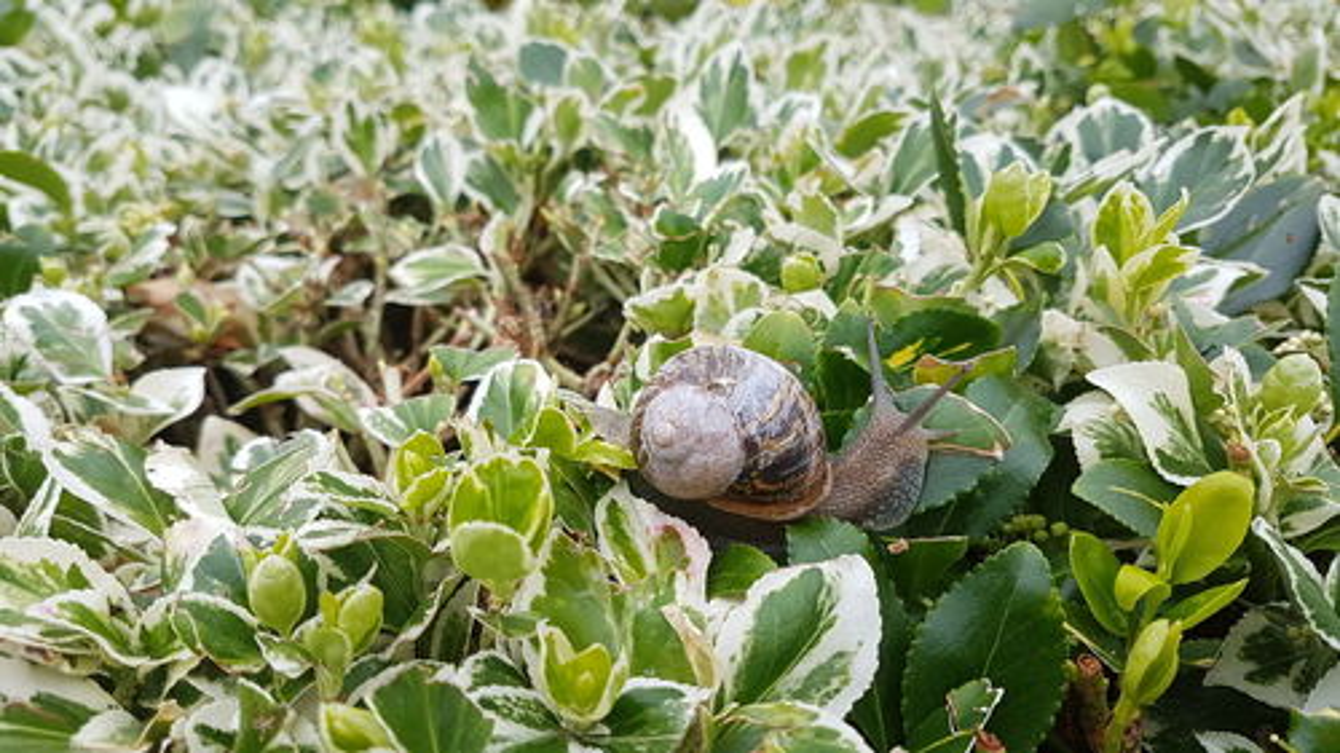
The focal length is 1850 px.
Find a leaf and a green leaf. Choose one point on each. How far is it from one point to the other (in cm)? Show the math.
Leaf: at (802, 636), depth ~ 27.9 cm
Green leaf: at (992, 647), depth ~ 28.6 cm
Gap across the image ~ 3.0 cm
Depth gap = 28.6 - 27.9 = 0.7 cm
Straight-line distance = sqrt(gap across the image**2 + depth gap**2) = sqrt(3.0**2 + 0.7**2) = 3.1 cm
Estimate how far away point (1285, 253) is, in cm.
38.0
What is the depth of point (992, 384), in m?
0.319
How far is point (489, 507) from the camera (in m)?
0.278
